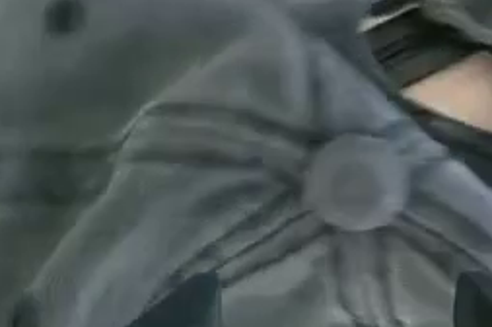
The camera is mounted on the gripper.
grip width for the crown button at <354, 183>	2 cm
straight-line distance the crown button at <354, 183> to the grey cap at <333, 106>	2 cm
